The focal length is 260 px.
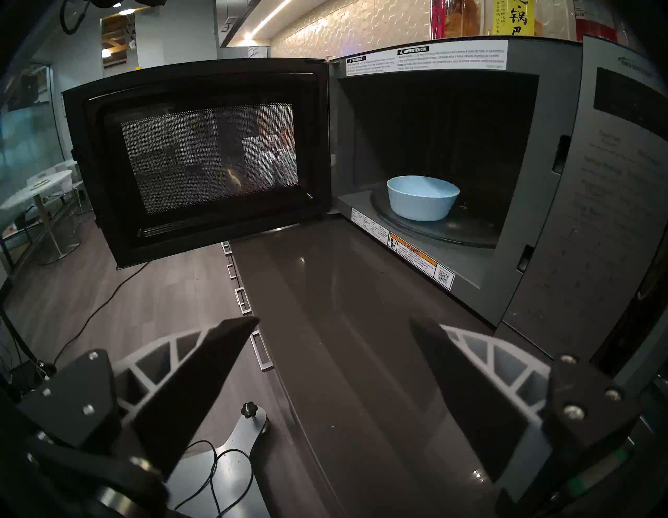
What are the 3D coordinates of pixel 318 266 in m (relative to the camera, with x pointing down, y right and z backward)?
(0.023, -0.020, -0.405)

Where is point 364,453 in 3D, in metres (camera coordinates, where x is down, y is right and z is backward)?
(0.163, 0.027, -0.187)

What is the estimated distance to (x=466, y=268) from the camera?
1.050 ft

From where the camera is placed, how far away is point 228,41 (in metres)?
1.30

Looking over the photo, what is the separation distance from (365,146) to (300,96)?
0.555ft

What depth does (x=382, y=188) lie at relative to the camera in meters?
0.56

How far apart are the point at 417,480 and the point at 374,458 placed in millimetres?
38

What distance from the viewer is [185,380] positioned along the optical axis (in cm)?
7.0

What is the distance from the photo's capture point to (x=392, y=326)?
299mm

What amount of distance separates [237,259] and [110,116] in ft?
0.95

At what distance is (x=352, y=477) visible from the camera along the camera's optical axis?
172 millimetres

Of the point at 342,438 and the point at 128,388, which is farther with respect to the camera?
the point at 342,438

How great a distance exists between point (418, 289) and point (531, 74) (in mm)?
275

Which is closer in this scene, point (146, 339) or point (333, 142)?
point (333, 142)

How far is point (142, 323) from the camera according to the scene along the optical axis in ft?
4.59

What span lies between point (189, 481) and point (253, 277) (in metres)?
0.88

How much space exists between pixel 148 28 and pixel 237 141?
5524 mm

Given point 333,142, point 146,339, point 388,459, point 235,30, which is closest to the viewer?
point 388,459

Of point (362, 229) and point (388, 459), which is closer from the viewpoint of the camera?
point (388, 459)

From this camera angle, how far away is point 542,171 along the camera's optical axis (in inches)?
7.63

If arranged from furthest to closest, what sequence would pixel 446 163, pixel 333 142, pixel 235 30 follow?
pixel 235 30, pixel 446 163, pixel 333 142

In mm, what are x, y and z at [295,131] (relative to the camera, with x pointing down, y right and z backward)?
(-220, -65, -451)

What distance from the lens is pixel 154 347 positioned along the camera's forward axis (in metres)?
0.07
